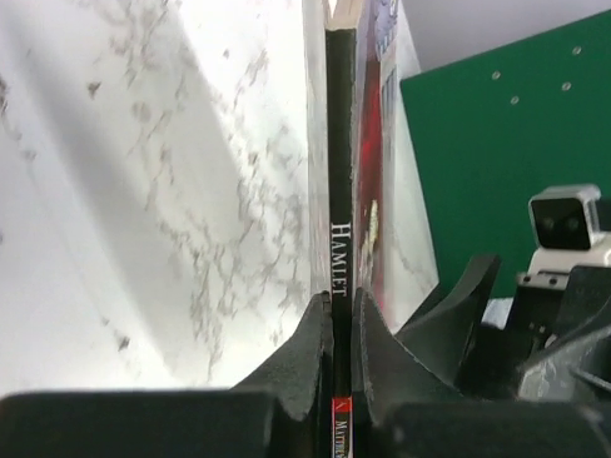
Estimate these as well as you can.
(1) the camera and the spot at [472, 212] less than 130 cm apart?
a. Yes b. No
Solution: a
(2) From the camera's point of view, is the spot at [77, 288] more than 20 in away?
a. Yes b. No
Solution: b
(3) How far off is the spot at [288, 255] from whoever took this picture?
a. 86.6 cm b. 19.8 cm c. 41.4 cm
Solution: c
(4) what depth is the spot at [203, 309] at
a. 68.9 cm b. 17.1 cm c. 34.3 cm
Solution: c
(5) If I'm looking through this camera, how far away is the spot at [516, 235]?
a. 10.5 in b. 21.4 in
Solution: b
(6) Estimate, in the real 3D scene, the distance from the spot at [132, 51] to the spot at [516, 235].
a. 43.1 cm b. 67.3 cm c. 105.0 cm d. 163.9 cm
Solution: a
